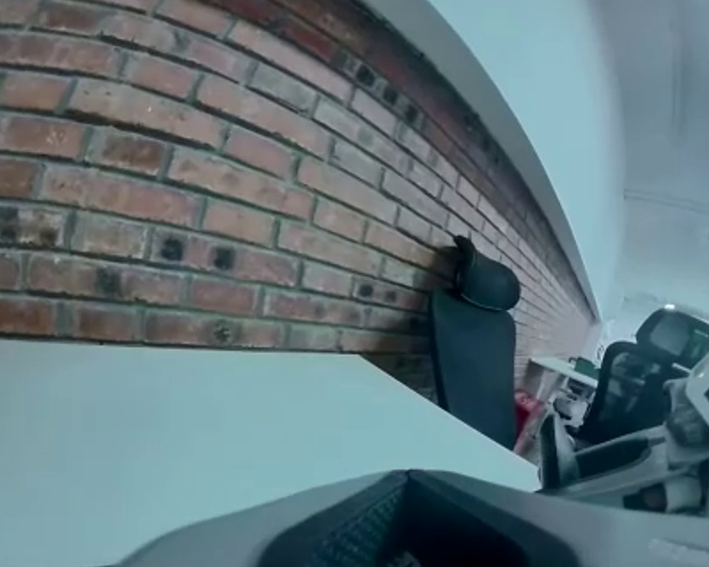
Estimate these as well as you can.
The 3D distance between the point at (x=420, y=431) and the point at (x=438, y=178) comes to five hundred ninety-eight millimetres.
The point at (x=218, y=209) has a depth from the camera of four hundred six millimetres.
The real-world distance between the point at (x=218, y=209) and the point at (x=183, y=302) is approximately one hundred forty-nine millimetres.
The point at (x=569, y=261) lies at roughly one thousand four hundred eight millimetres from the camera.
